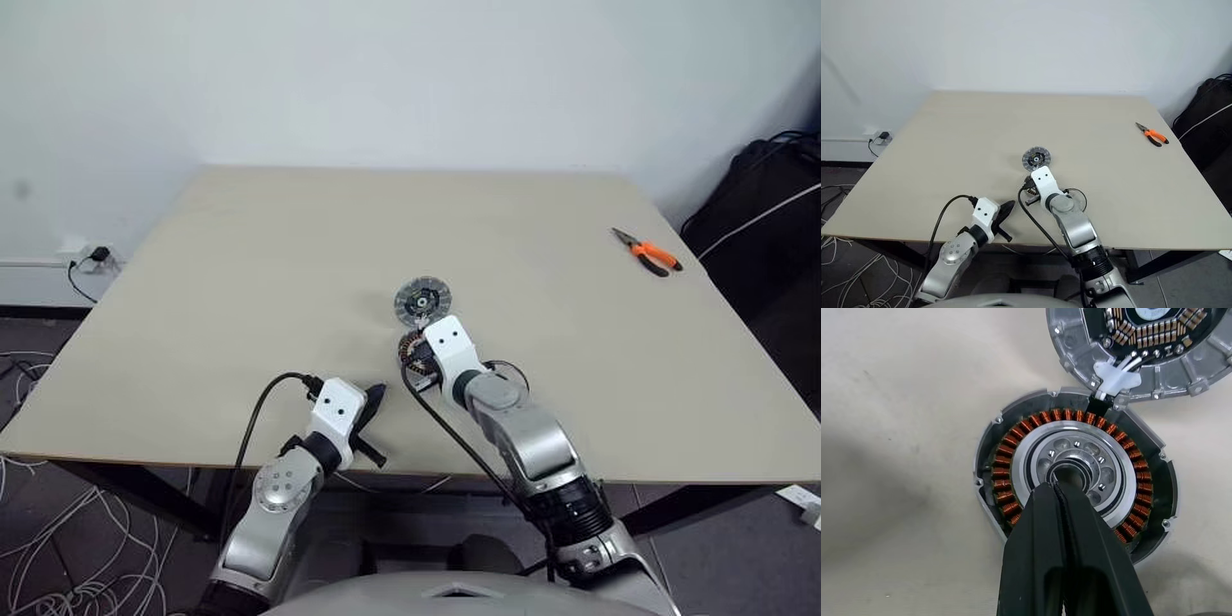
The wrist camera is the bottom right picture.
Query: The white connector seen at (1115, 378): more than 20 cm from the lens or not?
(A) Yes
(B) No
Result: (B)
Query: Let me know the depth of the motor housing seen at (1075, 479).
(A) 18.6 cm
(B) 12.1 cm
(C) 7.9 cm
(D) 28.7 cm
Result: (B)
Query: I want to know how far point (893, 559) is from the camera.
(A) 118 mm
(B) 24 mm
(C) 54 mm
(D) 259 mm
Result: (A)
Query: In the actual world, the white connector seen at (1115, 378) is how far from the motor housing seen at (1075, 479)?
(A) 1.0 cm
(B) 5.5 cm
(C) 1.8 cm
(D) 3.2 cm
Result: (B)
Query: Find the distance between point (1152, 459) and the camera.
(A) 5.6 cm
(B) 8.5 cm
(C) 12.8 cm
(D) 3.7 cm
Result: (C)
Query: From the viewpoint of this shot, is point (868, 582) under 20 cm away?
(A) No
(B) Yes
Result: (B)
